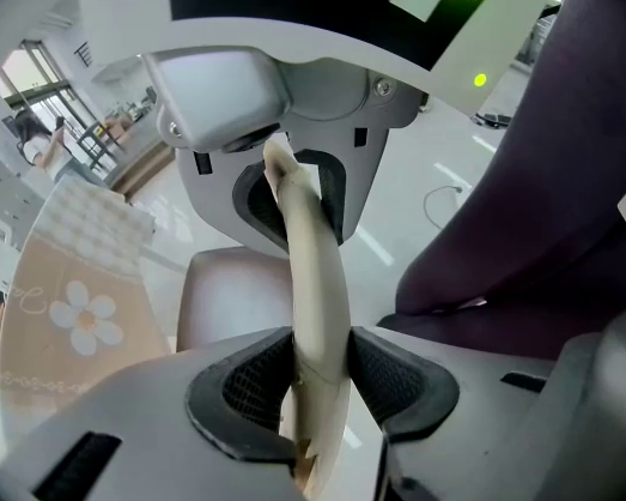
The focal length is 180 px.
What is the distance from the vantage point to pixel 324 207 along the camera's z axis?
13.1 centimetres

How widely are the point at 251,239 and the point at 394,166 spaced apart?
1.17m

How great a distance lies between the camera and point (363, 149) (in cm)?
9.6

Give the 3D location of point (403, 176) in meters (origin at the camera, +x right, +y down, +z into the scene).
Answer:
(0.548, -0.440, 0.966)

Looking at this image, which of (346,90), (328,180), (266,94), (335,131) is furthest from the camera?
(328,180)

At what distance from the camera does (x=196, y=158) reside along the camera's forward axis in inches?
3.31

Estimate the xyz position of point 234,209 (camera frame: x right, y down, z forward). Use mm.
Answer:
(-51, -26, 109)

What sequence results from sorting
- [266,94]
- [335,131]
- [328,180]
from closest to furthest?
1. [266,94]
2. [335,131]
3. [328,180]

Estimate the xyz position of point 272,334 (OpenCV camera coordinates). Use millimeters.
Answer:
(-20, 41, 82)

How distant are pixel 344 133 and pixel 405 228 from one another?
2.890ft

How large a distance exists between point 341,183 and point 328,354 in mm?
97

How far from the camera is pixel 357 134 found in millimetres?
91

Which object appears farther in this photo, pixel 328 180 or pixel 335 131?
pixel 328 180

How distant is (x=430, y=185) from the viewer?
2.995 feet

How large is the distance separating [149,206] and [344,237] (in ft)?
6.83

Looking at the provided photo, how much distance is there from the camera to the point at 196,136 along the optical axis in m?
0.05

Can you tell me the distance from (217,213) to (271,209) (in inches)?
1.52

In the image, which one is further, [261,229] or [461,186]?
[461,186]

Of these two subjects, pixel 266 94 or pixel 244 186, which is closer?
pixel 266 94

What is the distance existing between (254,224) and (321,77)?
9.5 centimetres

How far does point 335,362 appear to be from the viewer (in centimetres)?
7.4

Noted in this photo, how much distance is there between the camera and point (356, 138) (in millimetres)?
93

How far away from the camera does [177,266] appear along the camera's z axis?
2.638ft
